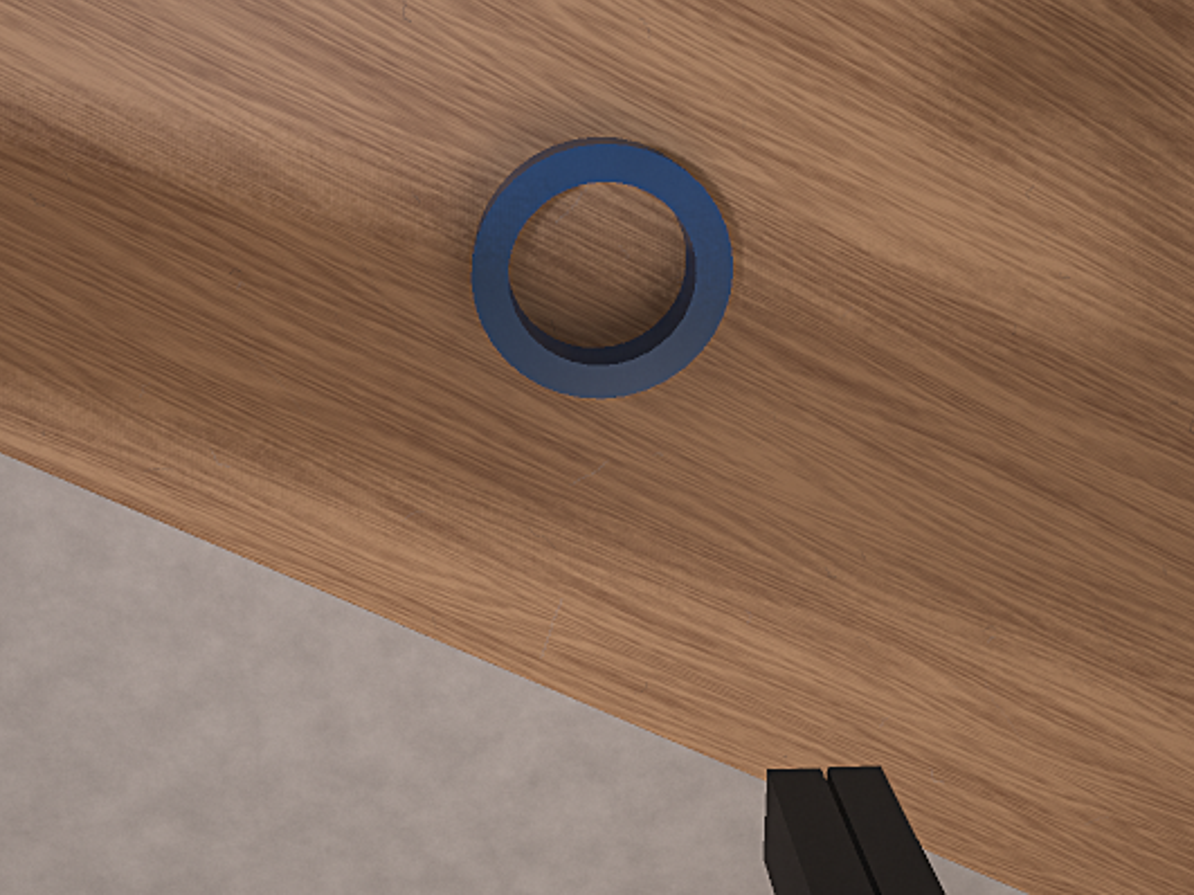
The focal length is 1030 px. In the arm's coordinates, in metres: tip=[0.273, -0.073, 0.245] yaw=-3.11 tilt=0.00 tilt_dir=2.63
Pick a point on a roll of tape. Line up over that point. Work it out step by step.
Roll of tape: at (635, 354)
Going straight down, the gripper lands at: (602, 266)
Gap right in the image ≈ 0.012 m
Gap up in the image ≈ -0.033 m
Image right, in the arm's axes = (cos(yaw), sin(yaw)) = (cos(-3.11), sin(-3.11)) = (-1.000, -0.032)
Image up, in the arm's axes = (-sin(yaw), cos(yaw)) = (0.032, -1.000)
Move = gap right · image right + gap up · image up = 0.012 · (-1.000, -0.032) + (-0.033) · (0.032, -1.000) = (-0.013, 0.033) m
Target = tip + move = (0.273, -0.073) + (-0.013, 0.033) = (0.260, -0.040) m
Distance to move = √((-0.013)² + 0.033²) = 0.035 m
Lined up already (within 0.02 m)? 0.035 ≥ 0.02, so no
